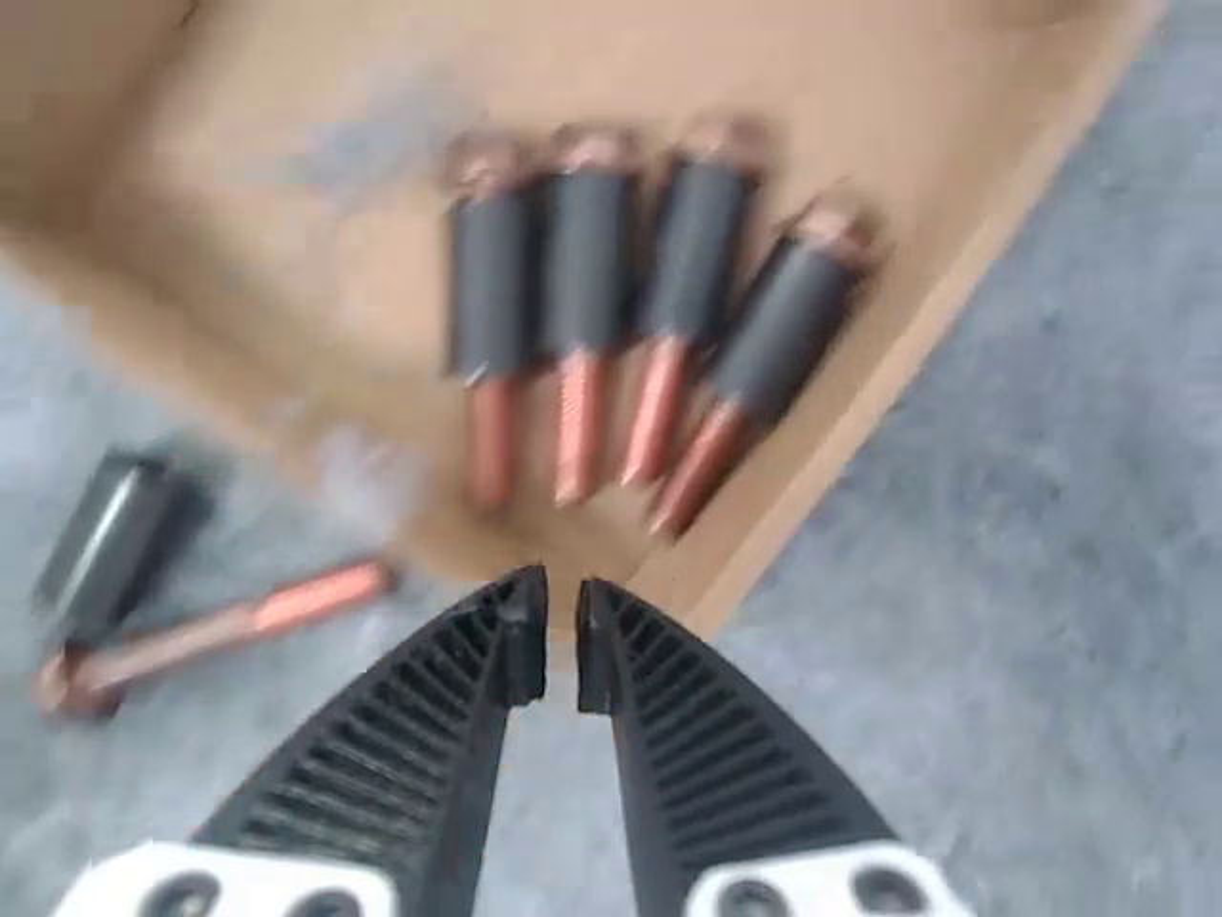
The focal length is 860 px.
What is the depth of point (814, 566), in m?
0.189
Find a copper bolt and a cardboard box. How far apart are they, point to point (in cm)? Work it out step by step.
Copper bolt: pixel (83, 679), depth ~ 18.7 cm
Cardboard box: pixel (218, 191), depth ~ 18.0 cm
Offset across the image ~ 10.9 cm
Depth offset = 18.7 - 18.0 = 0.7 cm
Straight-line distance = sqrt(offset across the image**2 + depth offset**2) = sqrt(10.9**2 + 0.7**2) = 10.9 cm
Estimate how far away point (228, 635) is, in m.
0.185
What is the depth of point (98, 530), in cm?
17.7
